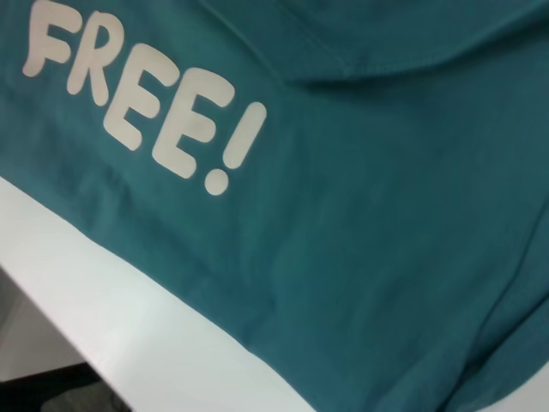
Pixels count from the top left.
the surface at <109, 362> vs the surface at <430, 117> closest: The surface at <430, 117>.
